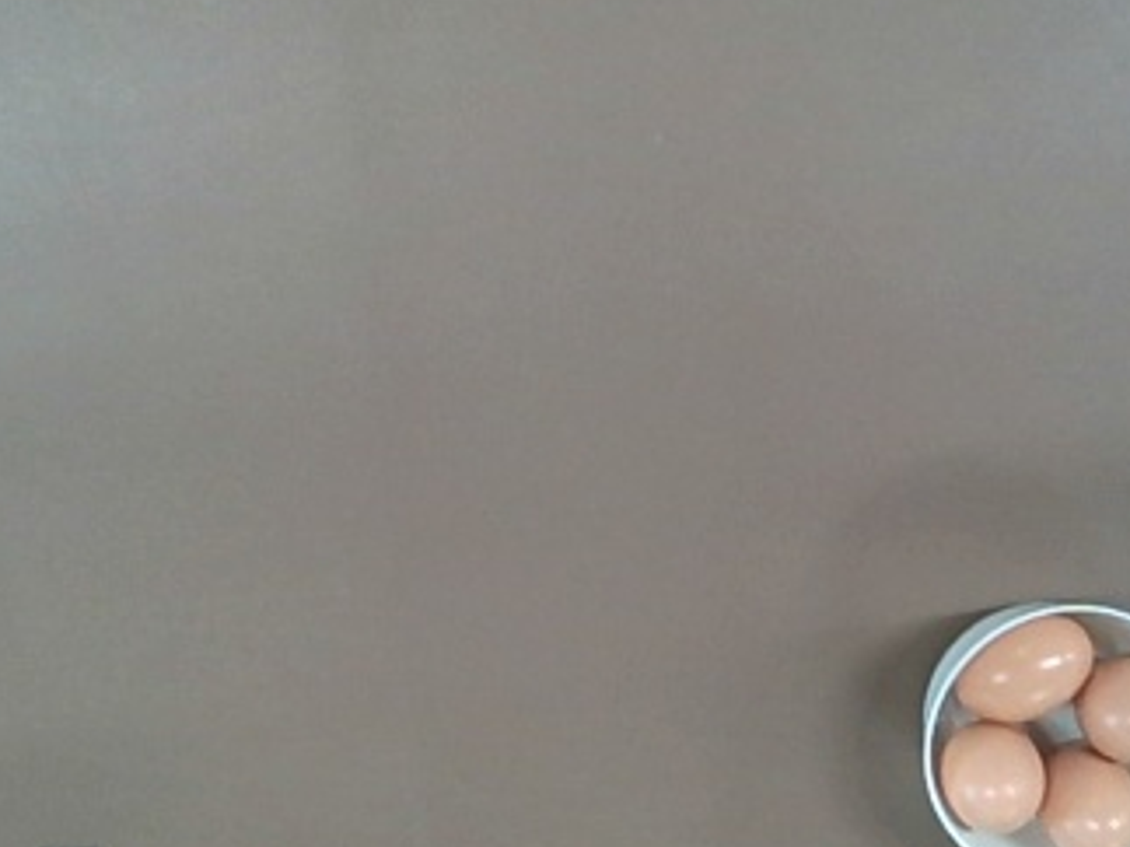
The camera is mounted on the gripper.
A person stands in front of the camera, facing it. Which of their hands, left or right, is nearer to the egg seen at (988, 768)?
=> Left
Where, left or right, would the egg seen at (988, 768) be in a left-right mirrored copy of the picture?
=> Left
